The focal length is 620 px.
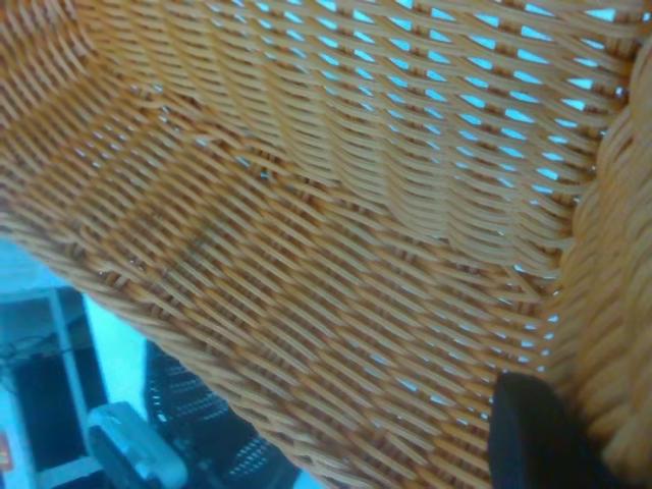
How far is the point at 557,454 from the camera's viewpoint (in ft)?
0.29

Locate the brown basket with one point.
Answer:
[336, 225]

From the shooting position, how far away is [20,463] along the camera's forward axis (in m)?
1.33

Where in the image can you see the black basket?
[205,429]

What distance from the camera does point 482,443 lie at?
19.9cm
